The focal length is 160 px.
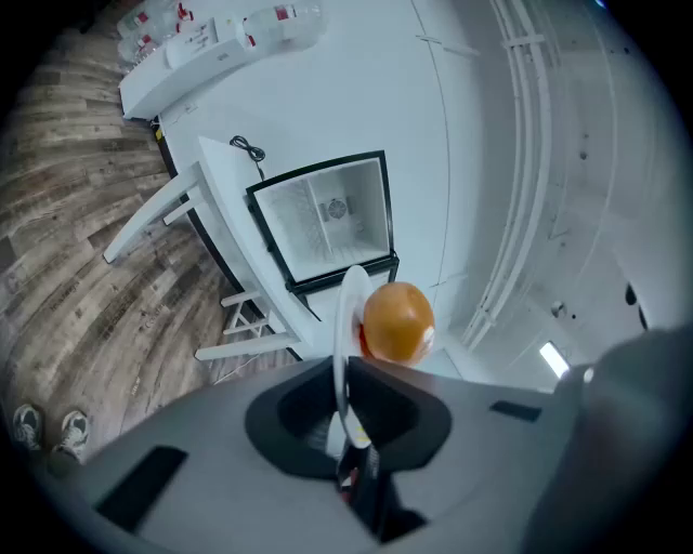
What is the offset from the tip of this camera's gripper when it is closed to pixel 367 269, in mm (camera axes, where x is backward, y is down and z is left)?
(-539, -82, -79)

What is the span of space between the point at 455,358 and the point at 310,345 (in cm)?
287.0

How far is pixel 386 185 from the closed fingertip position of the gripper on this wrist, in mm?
561

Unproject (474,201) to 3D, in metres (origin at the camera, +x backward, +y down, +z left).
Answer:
(-1.333, -0.777, -1.324)

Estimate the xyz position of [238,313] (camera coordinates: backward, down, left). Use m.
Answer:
(-1.146, 0.288, 0.851)

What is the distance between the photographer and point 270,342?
704 mm

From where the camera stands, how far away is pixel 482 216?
1.447 metres

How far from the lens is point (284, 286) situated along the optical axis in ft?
2.080

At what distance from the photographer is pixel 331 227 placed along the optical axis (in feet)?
2.532

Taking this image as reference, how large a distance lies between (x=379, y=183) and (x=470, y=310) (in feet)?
9.387

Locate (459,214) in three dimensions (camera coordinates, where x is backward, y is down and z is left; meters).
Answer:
(-1.391, -0.630, -1.144)

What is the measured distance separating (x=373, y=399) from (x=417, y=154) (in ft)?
4.686

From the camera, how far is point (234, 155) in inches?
16.37

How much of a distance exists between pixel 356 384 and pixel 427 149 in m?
1.485

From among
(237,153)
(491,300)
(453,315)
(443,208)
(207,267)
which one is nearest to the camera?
(237,153)

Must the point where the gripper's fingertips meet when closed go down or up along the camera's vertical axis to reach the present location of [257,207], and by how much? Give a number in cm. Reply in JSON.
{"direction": "up", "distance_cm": 27.9}

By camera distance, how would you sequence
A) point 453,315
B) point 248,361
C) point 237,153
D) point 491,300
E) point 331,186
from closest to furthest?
point 237,153
point 331,186
point 248,361
point 491,300
point 453,315

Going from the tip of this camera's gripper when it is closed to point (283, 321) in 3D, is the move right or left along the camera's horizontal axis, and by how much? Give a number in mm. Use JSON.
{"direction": "left", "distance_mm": 261}

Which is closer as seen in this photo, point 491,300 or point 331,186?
point 331,186

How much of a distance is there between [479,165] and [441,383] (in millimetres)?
1951

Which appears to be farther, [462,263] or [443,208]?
[462,263]

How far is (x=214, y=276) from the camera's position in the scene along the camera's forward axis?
1.064m

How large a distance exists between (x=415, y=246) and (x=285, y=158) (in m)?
1.283

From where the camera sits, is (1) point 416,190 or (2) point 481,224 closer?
(1) point 416,190

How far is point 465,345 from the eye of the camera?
8.048 ft

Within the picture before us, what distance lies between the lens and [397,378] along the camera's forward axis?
0.073 m

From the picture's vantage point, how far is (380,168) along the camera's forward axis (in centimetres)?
47.4
